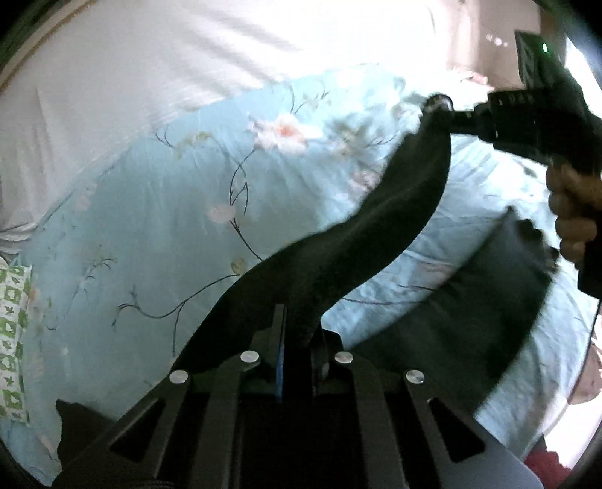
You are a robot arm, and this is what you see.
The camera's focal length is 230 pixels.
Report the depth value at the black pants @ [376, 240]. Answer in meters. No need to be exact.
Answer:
Approx. 0.13 meters
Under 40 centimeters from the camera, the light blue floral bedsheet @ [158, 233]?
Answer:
Yes
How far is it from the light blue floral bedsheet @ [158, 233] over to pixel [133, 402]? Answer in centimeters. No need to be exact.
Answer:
Approx. 21 centimeters
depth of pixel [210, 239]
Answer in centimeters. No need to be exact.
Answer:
Approx. 25 centimeters
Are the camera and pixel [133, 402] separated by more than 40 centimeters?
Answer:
No
